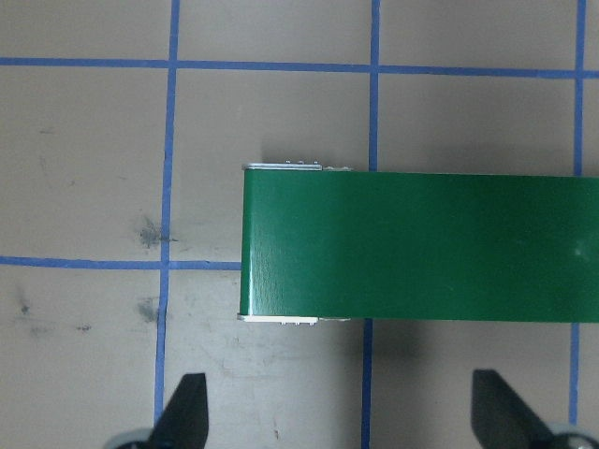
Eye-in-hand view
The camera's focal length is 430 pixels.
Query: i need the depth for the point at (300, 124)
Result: 51 centimeters
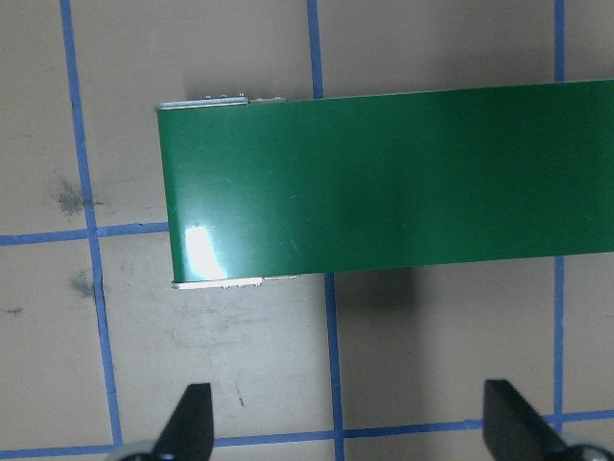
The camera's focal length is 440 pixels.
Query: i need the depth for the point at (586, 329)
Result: 47 centimeters
